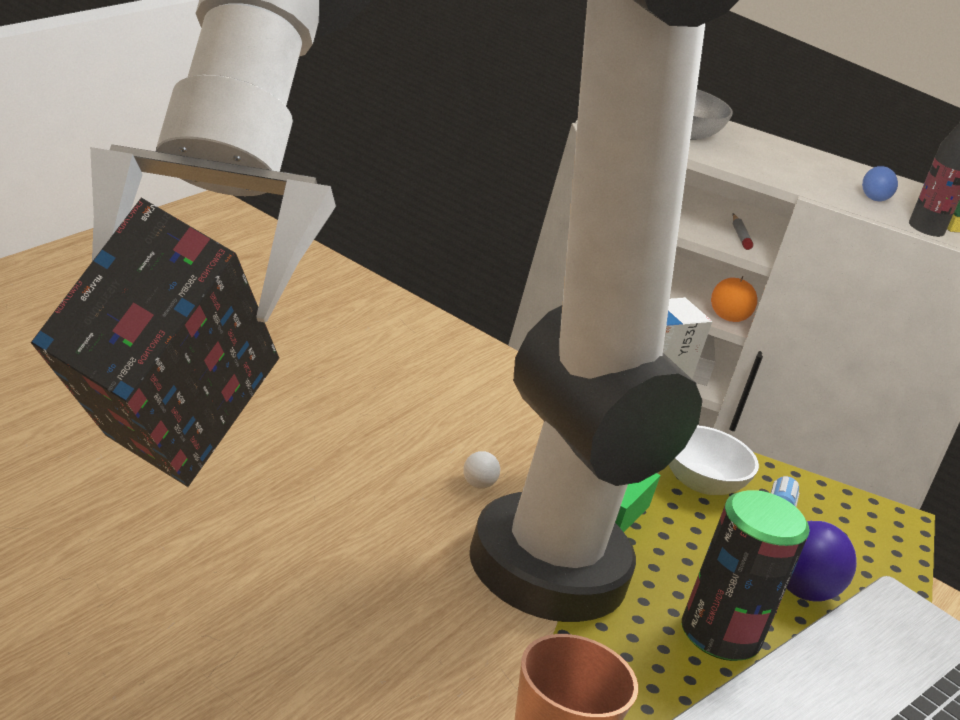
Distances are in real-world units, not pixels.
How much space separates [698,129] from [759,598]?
154.5 centimetres

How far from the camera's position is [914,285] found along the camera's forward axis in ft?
8.617

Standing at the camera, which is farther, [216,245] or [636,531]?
[636,531]

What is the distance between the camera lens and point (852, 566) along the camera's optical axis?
1.348 metres

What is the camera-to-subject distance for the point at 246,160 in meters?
1.003

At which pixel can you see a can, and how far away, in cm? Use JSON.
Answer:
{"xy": [744, 575], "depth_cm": 123.6}

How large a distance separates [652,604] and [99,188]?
0.570 m

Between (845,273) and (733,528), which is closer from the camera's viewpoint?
(733,528)

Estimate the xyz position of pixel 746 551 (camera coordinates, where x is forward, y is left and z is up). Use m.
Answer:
(1.228, -0.199, -0.143)

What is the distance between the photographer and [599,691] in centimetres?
113.9

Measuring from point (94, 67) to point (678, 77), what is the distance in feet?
2.259

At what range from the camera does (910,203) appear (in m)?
2.716

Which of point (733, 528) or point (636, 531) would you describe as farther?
point (636, 531)

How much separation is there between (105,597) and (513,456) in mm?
421

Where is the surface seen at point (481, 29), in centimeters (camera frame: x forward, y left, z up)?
(512.7, -0.5, 102.9)

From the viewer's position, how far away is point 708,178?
9.525ft

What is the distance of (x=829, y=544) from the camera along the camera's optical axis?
134.0 centimetres

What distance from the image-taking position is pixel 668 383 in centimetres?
118.5
